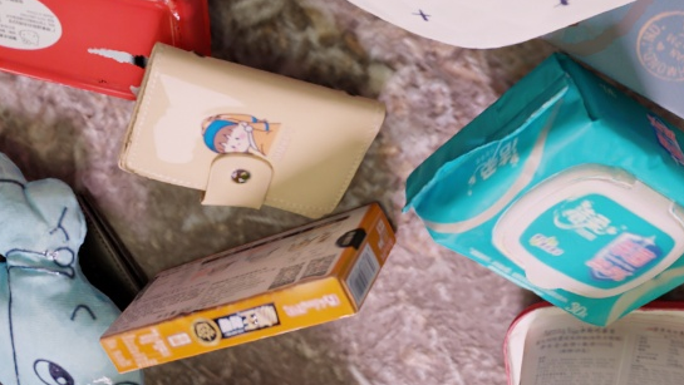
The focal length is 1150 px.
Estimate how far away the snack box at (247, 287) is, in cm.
61.0
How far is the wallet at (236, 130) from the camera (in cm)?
56.9
